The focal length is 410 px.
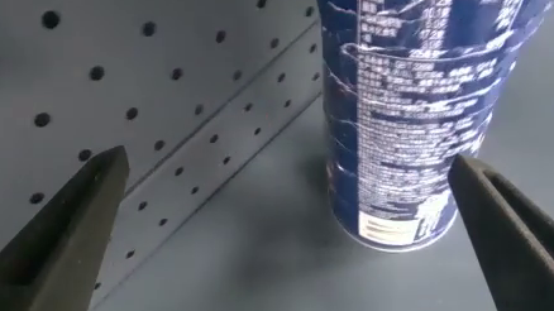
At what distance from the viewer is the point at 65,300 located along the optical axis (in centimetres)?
8.2

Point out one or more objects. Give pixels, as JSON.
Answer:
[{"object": "can", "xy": [421, 95]}]

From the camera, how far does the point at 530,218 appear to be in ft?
0.330

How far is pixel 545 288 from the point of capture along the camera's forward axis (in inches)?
3.35

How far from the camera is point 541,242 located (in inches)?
3.77

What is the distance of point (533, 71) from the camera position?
262 mm
